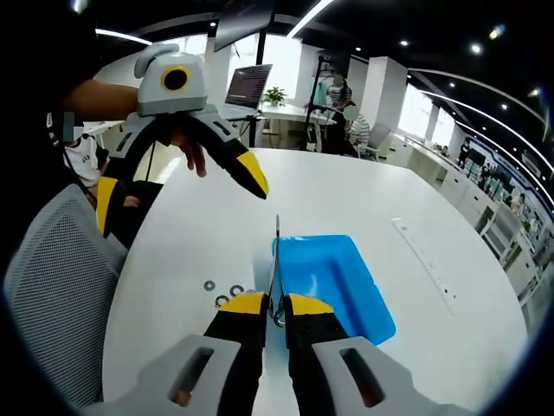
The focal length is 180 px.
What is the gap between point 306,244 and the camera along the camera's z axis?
10.07 inches

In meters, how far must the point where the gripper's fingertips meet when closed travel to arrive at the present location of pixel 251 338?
0.068

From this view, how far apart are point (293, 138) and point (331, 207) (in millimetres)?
2537

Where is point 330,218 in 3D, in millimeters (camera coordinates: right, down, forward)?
(112, 15, 383)

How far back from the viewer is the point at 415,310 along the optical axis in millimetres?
207

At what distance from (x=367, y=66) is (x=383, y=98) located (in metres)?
1.228

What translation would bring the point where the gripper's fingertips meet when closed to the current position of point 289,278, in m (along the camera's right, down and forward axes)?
(0.012, 0.034, 0.125)

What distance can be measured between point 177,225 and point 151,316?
178 millimetres

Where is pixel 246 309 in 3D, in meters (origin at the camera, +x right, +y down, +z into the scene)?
(-0.016, 0.049, 0.081)

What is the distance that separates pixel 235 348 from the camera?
5.1 centimetres

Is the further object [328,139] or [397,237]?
[328,139]

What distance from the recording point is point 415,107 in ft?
11.021

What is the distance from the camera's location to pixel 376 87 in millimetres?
2922

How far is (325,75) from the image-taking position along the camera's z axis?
1.452 m

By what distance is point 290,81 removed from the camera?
346.0 cm

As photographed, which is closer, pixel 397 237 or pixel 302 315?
pixel 302 315

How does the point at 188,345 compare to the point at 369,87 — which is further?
the point at 369,87

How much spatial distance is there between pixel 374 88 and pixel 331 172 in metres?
4.087

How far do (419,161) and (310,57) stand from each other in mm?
3306

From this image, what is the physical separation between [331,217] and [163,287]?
343mm

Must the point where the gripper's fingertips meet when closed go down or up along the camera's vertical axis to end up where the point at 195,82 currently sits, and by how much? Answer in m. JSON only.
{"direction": "up", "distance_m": 0.190}

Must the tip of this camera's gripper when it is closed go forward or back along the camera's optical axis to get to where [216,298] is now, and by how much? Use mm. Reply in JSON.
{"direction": "forward", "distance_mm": 85}

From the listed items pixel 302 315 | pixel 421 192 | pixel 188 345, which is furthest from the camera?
pixel 421 192

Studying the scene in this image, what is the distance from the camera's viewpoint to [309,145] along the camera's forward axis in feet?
7.837

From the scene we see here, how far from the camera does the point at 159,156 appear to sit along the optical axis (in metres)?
2.346

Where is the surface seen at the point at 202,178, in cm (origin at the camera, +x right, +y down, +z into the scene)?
(-19.8, -8.7, 44.9)

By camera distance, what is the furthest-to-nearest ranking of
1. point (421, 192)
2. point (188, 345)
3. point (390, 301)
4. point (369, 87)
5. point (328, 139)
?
point (369, 87) > point (328, 139) > point (421, 192) > point (390, 301) > point (188, 345)
